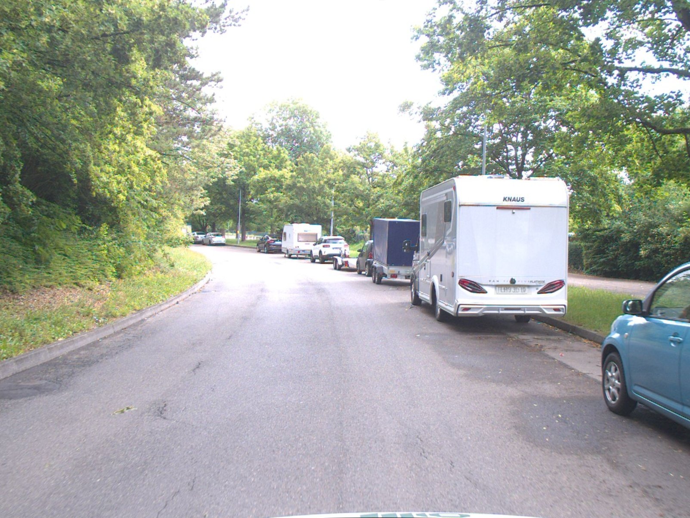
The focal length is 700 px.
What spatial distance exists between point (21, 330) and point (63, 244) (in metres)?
6.54

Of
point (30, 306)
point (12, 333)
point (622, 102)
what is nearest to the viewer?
point (12, 333)

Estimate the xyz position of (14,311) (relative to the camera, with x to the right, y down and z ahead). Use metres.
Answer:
(-5.09, 0.77, 11.03)

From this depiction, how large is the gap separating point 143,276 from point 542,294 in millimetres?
11029

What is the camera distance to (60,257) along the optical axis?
15.8 meters

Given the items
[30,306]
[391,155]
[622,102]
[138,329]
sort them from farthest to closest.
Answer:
[391,155]
[622,102]
[138,329]
[30,306]

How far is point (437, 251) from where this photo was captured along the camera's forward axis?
14736 millimetres

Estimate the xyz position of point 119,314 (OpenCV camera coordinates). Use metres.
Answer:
(-4.37, 1.02, 13.74)

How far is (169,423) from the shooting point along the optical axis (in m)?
6.16

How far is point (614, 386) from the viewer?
270 inches

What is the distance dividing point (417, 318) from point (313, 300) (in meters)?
4.95

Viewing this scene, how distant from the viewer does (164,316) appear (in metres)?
15.2

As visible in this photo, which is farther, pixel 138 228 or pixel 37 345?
pixel 138 228

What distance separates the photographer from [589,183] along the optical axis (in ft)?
73.4

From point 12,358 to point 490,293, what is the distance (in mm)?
7844

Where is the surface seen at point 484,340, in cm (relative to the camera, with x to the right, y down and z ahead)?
(239, 133, 1181)

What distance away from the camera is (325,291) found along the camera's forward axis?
22286 millimetres

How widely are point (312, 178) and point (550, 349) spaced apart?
169ft

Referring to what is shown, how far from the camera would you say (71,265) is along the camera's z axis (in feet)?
51.6

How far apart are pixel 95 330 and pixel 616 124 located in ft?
42.6

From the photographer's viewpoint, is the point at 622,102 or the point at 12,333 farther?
the point at 622,102

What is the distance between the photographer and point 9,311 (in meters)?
11.2

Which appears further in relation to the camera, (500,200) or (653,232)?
(653,232)
